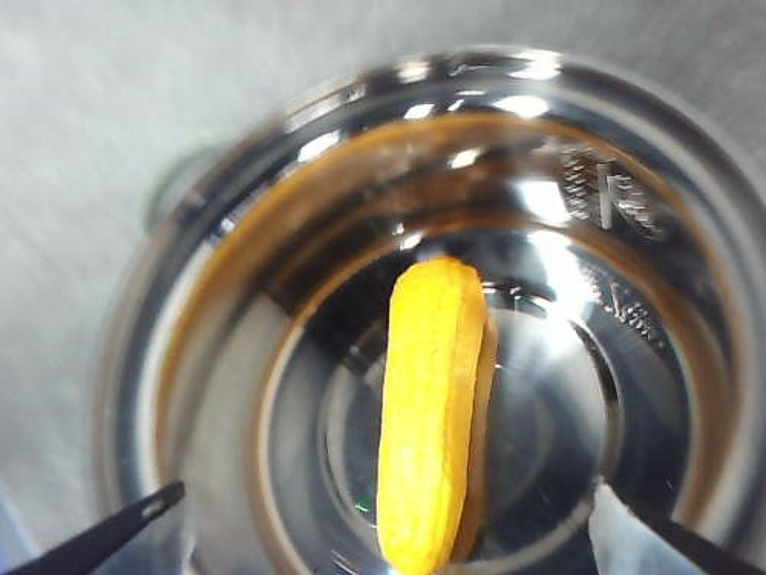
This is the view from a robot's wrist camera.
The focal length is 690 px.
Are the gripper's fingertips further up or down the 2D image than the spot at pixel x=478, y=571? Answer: Up.
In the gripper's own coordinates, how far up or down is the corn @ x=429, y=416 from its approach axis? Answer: 4.2cm down.
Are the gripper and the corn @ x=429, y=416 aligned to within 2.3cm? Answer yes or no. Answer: No.
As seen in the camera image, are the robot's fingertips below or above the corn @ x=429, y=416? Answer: Below.
